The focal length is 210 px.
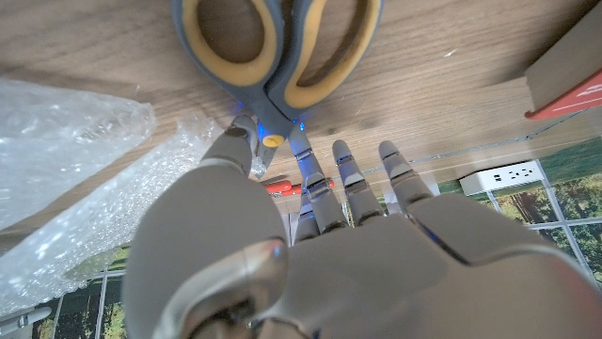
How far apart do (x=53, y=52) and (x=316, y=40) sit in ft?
0.38

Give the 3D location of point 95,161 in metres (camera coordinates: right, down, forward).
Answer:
(-0.105, -0.006, 0.110)

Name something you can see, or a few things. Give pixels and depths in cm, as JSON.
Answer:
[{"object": "scissors", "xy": [274, 56], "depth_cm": 9.6}]

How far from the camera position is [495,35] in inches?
4.87

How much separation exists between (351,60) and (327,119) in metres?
0.07

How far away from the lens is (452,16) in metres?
0.11

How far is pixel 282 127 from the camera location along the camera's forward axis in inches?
5.78

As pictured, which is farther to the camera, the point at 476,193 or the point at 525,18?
the point at 476,193

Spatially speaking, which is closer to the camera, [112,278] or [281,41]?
[281,41]

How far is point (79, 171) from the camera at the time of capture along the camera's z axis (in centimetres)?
11.3

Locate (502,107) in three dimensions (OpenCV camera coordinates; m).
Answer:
(0.210, -0.063, 0.213)

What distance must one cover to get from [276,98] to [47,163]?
4.25 inches

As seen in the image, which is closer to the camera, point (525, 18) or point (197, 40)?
point (197, 40)

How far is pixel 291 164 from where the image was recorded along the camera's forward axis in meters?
0.25

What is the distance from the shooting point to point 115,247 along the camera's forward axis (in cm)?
32.3

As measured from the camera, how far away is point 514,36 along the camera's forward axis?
0.13 meters

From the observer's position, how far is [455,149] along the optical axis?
0.32m

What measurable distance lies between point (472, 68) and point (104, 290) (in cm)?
91.0
